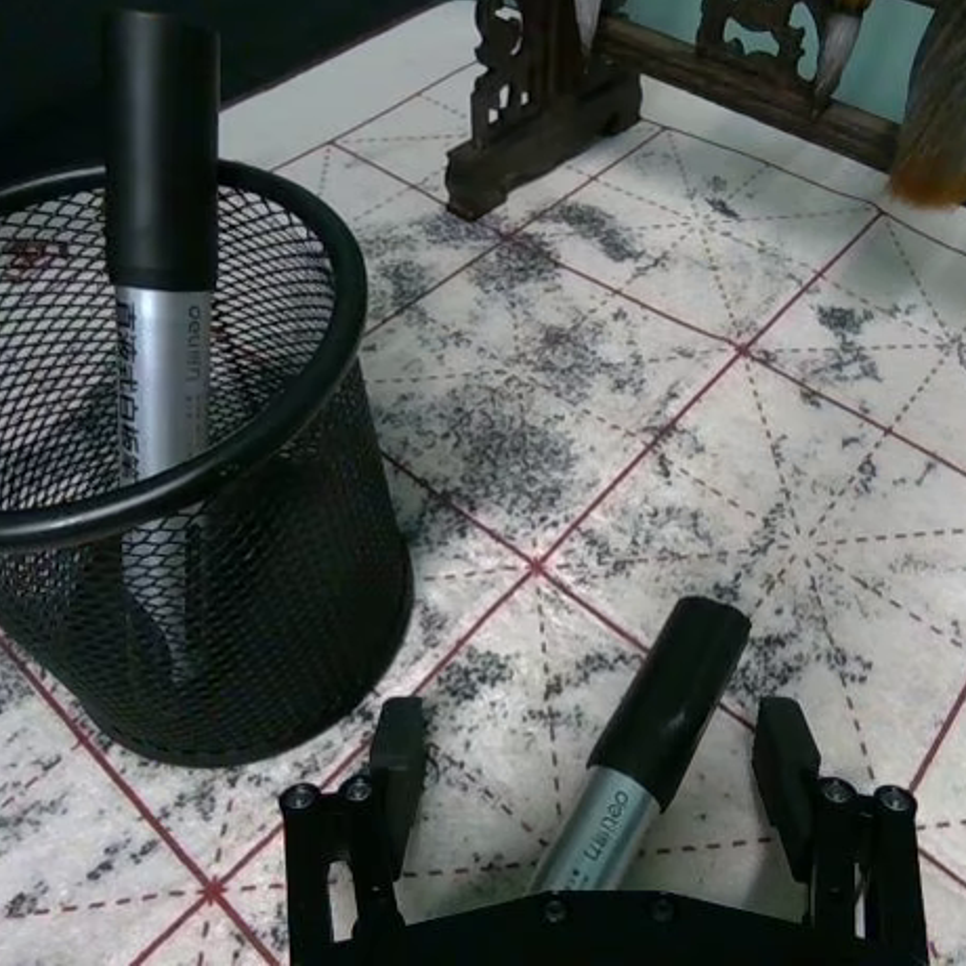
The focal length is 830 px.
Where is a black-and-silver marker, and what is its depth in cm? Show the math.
Position in the image: (643, 754)
Endpoints: (603, 735), (683, 776)
Apparent size = sqrt((683 - 603)**2 + (776 - 735)**2) = 90 px
True size ~ 1.8 cm
Distance = focal length * true size / apparent size = 830 * 1.8 / 90 = 16.6 cm
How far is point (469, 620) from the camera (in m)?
0.202
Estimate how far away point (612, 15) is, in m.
0.271
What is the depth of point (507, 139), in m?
0.296
